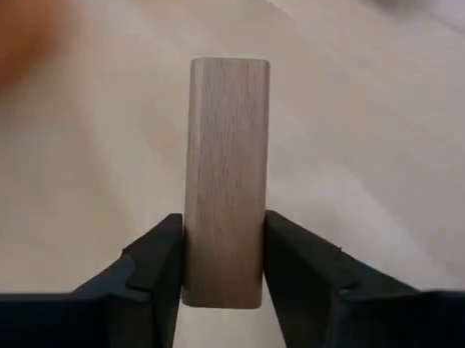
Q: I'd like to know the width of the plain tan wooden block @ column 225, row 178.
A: ~0.023m.
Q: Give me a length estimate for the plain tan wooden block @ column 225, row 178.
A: ~0.073m.
